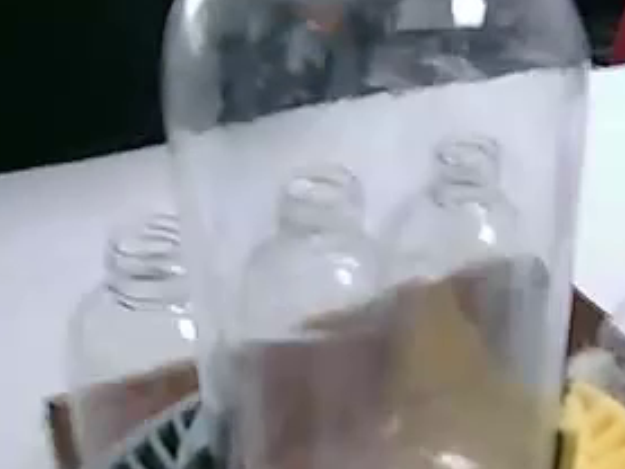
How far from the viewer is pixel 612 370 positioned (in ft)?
0.744

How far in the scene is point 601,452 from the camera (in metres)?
0.117

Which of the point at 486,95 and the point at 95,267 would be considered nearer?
the point at 486,95

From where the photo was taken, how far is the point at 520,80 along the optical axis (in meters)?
0.103

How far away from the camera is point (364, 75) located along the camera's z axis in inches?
3.88

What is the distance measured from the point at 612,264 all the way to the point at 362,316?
32.3cm

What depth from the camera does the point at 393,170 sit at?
102mm

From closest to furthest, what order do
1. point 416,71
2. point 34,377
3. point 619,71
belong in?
point 416,71
point 34,377
point 619,71

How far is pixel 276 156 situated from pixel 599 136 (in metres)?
0.426

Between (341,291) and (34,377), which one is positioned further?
(34,377)

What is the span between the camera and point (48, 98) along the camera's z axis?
62.1 centimetres

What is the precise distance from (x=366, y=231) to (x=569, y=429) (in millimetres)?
40

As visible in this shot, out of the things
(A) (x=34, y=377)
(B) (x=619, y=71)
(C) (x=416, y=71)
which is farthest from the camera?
(B) (x=619, y=71)

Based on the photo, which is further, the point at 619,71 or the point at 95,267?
the point at 619,71

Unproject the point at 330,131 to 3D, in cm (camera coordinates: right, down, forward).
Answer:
(0.2, -1.0, 10.1)

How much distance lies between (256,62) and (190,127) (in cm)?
1.2

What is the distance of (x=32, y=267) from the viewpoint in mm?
412

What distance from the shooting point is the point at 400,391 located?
111mm

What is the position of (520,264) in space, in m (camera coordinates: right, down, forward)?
(0.023, 0.003, 0.110)

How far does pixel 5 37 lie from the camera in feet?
1.900

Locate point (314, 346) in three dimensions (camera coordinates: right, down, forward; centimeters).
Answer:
(0.0, 1.2, 11.0)

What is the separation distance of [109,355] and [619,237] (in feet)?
0.864
